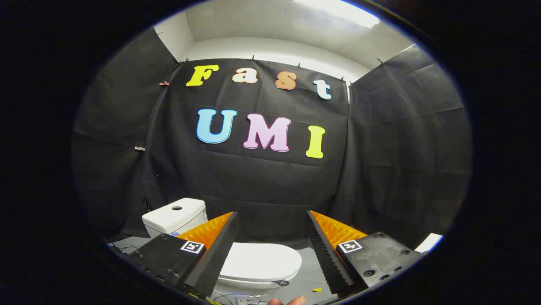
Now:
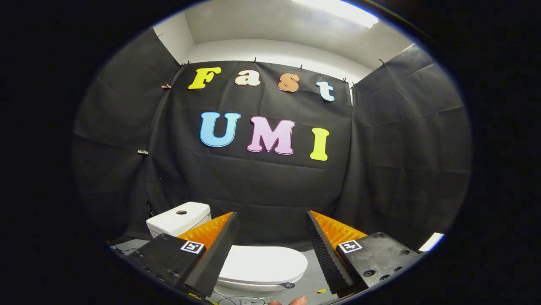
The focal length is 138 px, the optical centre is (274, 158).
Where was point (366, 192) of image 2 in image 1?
[361, 191]
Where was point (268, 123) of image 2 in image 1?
[264, 120]
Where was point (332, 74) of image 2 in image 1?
[330, 73]
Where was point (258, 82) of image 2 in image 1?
[255, 80]
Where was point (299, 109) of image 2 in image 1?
[295, 107]
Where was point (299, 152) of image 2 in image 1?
[295, 149]
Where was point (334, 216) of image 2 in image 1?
[331, 215]
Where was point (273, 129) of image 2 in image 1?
[269, 127]
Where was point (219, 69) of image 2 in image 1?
[216, 67]
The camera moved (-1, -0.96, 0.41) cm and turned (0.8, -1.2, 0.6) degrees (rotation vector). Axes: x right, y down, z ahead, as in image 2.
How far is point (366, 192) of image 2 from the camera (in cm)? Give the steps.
In image 1: (361, 191)
Lens distortion: too large to triangulate
Depth by eye ≈ 85.0 cm
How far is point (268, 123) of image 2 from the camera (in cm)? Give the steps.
In image 1: (264, 120)
Lens distortion: too large to triangulate
Depth by eye ≈ 102.0 cm
